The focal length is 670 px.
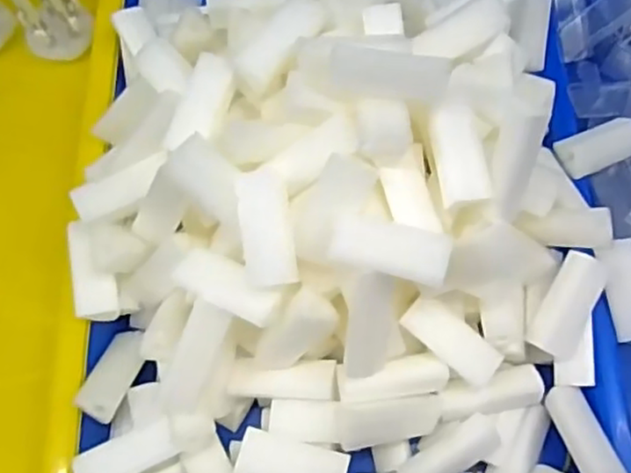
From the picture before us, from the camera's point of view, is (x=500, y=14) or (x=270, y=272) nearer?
(x=270, y=272)

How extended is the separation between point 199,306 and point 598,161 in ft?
0.66

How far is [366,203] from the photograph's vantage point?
0.880 ft

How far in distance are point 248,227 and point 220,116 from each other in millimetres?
54

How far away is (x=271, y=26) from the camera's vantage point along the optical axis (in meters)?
0.30

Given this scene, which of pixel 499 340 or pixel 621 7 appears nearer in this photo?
pixel 499 340

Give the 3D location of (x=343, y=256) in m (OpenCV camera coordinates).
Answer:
(0.011, 0.008, 0.254)

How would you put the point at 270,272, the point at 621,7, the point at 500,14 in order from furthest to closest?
1. the point at 621,7
2. the point at 500,14
3. the point at 270,272

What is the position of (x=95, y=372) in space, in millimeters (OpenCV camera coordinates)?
(-98, 61, 306)

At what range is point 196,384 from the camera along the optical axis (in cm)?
27.3

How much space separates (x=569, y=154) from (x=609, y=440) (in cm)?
13.4

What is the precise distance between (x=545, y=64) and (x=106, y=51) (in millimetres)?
233

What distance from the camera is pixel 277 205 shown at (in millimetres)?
273

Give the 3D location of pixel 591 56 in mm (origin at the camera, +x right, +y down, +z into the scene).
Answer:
(158, -103, 375)

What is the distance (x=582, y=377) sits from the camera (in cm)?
28.5

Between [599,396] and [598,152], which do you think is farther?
[598,152]

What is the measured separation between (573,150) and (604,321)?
84 mm

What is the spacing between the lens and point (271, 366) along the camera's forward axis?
29.0cm

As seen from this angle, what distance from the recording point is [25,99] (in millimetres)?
429

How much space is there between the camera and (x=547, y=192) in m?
0.29

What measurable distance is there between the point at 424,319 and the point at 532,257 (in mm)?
54

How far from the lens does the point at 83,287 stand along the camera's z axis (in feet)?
0.98

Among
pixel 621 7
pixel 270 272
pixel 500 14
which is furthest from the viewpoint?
pixel 621 7
